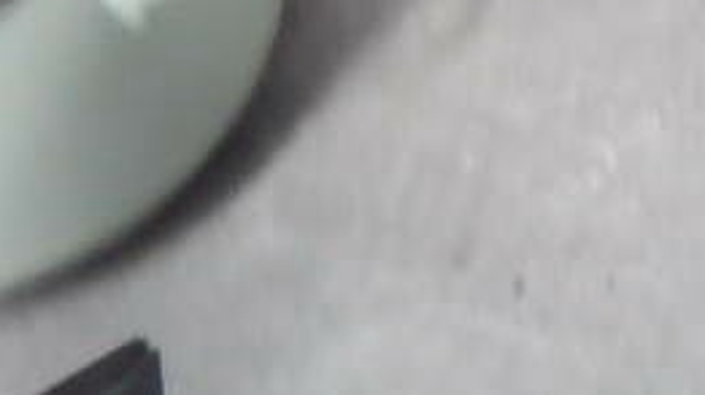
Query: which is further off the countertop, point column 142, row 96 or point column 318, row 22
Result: Point column 142, row 96
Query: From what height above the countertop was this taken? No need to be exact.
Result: Around 0.39 m
